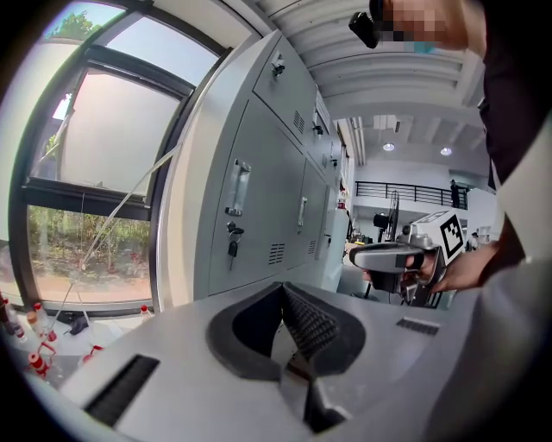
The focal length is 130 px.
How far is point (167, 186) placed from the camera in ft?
1.549

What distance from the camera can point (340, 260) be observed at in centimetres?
118.9

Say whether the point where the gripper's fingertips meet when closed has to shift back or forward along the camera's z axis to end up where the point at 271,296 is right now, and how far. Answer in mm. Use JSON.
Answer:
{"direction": "back", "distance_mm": 25}

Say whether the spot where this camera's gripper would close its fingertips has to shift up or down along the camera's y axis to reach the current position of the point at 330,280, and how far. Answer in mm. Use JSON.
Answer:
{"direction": "down", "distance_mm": 395}

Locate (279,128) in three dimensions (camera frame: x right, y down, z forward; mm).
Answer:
(2, -253, 316)

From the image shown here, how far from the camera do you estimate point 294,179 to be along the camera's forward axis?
0.407m

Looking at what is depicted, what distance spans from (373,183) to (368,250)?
6.342 metres

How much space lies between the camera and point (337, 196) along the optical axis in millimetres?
932

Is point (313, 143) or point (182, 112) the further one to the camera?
point (182, 112)

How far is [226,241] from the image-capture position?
0.239 metres

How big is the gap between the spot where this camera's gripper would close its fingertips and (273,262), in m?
0.275

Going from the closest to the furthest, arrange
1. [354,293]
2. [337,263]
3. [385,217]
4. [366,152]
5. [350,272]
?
[337,263]
[385,217]
[354,293]
[350,272]
[366,152]

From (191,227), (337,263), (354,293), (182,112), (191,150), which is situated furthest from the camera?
(354,293)

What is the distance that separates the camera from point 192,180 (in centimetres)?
24.3

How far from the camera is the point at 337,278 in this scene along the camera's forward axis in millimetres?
1138

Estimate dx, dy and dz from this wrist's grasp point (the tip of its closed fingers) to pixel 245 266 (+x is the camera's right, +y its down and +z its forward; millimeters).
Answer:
(-84, 53, 176)

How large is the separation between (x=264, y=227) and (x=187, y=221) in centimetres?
17.3

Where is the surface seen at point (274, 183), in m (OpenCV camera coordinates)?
(-0.010, -0.095, 0.333)

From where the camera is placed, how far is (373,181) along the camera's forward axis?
481.1cm

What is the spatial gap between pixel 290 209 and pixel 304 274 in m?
0.363

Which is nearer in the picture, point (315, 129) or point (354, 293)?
point (315, 129)

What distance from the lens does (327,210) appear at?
2.284 ft

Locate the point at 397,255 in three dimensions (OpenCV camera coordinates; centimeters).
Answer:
(16.7, 5.0, 14.3)

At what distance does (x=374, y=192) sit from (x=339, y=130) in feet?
9.876

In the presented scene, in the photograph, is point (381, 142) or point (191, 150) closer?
point (191, 150)

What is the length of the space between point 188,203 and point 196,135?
22.9 centimetres

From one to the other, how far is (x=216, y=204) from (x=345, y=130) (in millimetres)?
5026
